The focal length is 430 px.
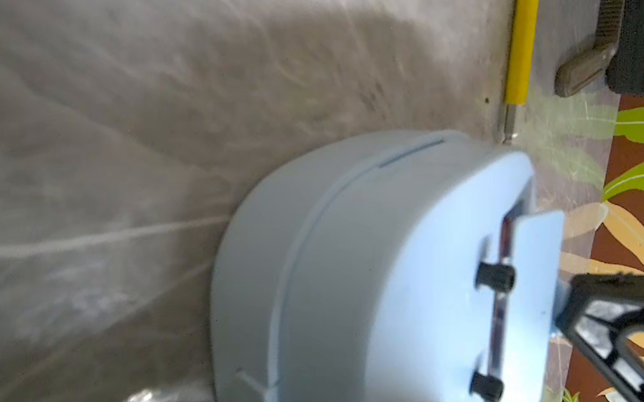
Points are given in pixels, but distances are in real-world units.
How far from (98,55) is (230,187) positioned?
0.032 metres

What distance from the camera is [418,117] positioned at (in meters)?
0.142

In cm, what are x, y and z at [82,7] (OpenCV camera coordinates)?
(-3.4, -2.6, 6.3)

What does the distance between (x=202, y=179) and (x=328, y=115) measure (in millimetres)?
39

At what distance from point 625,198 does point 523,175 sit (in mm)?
555

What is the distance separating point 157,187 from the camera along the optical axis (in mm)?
76

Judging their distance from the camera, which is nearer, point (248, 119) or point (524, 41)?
point (248, 119)

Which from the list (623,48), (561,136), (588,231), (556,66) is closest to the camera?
(556,66)

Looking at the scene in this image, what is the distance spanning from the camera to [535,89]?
9.27 inches

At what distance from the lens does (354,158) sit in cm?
8.9

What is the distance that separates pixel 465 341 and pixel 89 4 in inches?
3.62

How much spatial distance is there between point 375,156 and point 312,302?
0.106 ft

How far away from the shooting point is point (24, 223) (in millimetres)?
62

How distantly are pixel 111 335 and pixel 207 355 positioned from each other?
0.074 ft

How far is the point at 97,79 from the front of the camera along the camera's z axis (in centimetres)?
6.6

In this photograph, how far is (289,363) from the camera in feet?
0.243

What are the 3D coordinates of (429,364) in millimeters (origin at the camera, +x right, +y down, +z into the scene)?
(21, 30, 82)

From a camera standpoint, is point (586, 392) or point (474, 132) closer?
point (474, 132)

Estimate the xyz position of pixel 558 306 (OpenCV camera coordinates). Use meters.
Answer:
(0.070, 0.029, 0.125)

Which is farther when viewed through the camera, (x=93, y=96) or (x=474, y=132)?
(x=474, y=132)

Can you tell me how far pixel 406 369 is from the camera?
7.6 centimetres

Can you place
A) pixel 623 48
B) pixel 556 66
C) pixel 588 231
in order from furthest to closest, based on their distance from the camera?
pixel 588 231, pixel 623 48, pixel 556 66

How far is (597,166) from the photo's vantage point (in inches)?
17.60
